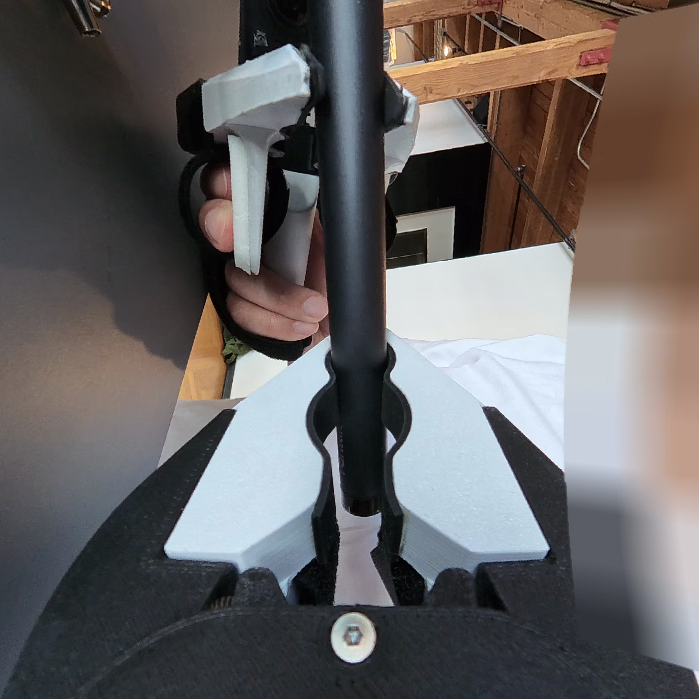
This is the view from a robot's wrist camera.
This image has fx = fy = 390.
What's the depth to the spot at pixel (139, 240)? Give it in centimeters. Don't use digits.
=> fifteen centimetres
How far does the camera sit from the spot at pixel (267, 529)? Give it in centimeters. Don't use digits.
=> seven centimetres
closer to camera: the spot at pixel (140, 364) or the spot at pixel (381, 149)?
=> the spot at pixel (381, 149)
camera to the spot at pixel (77, 623) distance pls
Give it in centimeters. Don't use digits.
=> six centimetres
Please report the distance between the lens and the spot at pixel (234, 414). Give it in centimeters. Don't use digits.
=> nine centimetres
Report the depth value at the spot at pixel (503, 56). Give it in centimeters. Don't use digits.
=> two hundred forty-one centimetres
